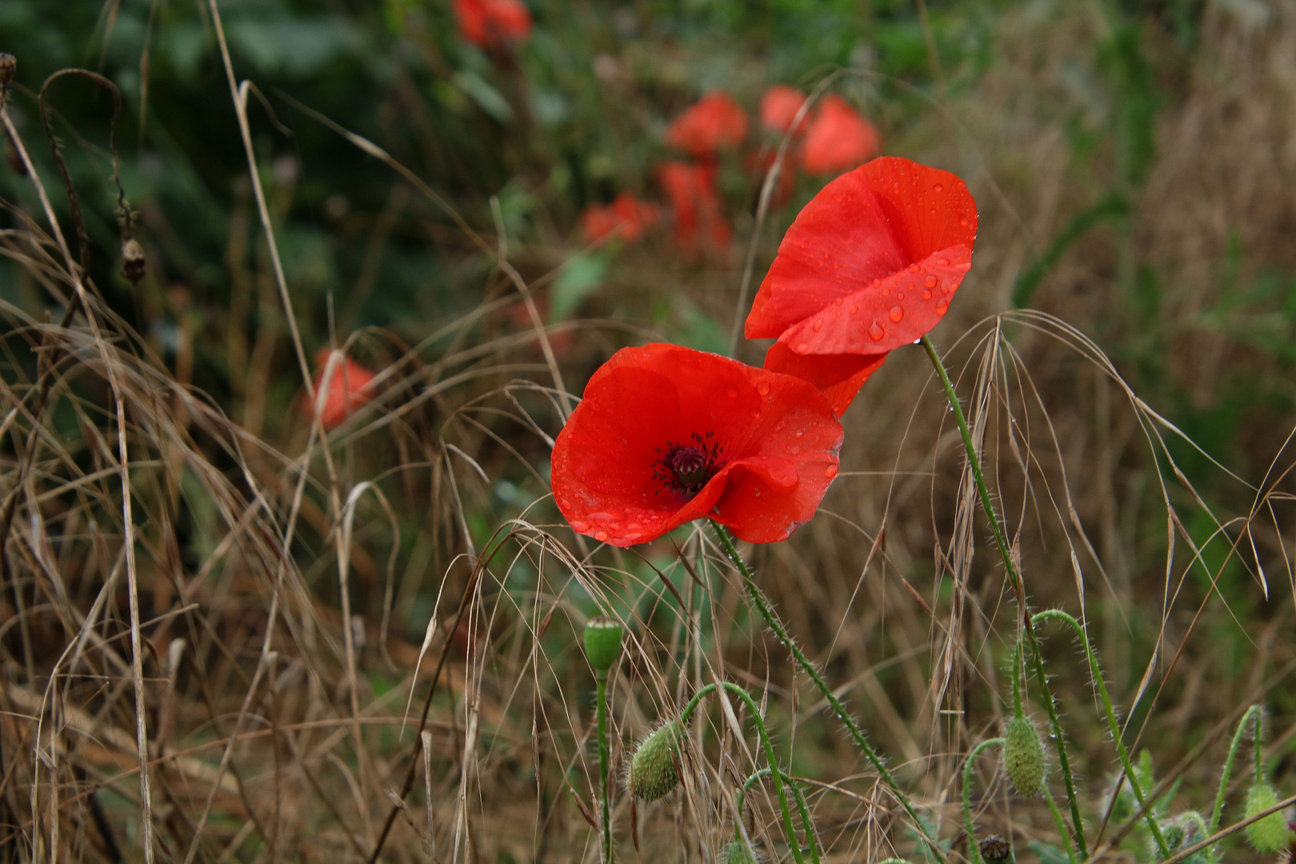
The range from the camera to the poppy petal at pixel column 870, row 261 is 33.9 cm.
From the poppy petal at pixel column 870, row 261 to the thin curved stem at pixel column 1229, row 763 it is 14.5 cm.
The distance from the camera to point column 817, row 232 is 33.5 cm.
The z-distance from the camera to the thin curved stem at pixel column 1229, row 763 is 33.1 cm.
